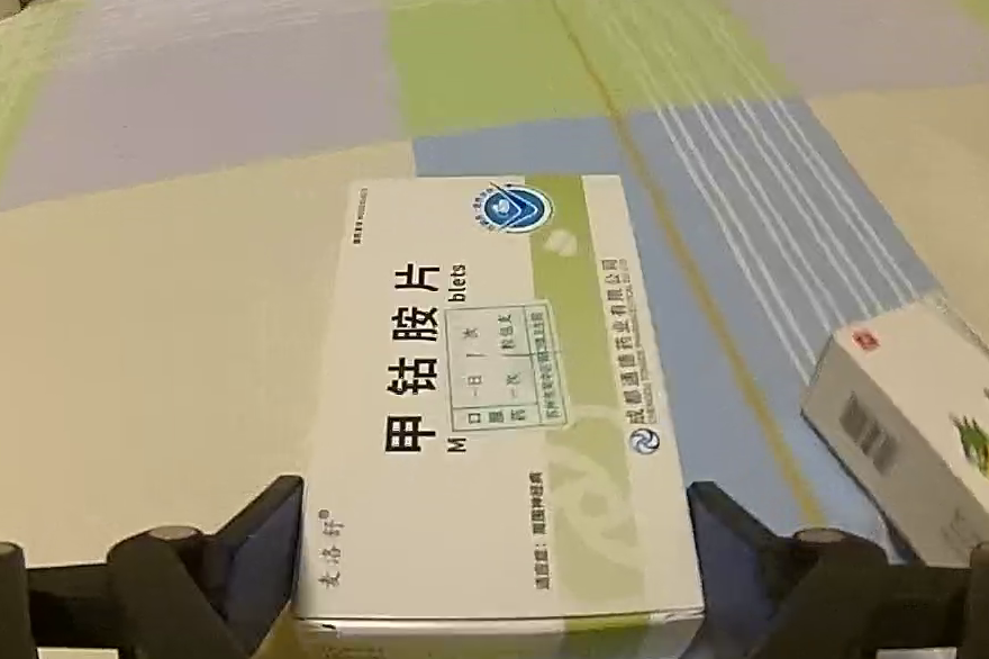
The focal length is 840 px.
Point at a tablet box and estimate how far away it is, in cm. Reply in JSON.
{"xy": [501, 411], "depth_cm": 15.3}
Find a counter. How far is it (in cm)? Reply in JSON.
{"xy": [123, 308], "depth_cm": 21.4}
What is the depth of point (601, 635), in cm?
12.9
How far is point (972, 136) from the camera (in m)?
0.284
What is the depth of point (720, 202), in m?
0.250
